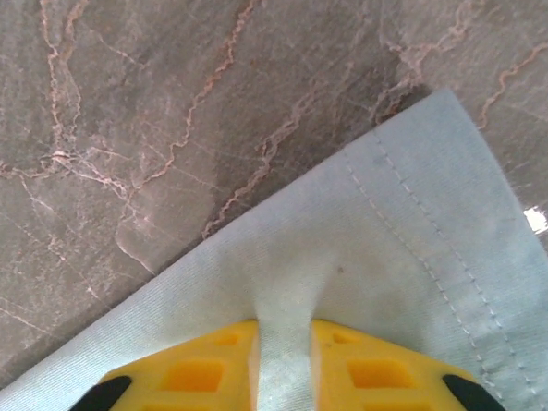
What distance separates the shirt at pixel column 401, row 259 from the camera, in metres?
roughly 0.080 metres
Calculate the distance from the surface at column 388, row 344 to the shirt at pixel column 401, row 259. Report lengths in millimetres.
roughly 18 millimetres
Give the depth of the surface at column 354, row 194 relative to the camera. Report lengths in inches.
roughly 3.0 inches
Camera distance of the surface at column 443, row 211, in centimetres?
roughly 7.5 centimetres
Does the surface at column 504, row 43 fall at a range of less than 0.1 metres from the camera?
yes
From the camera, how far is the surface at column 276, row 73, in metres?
roughly 0.071 metres
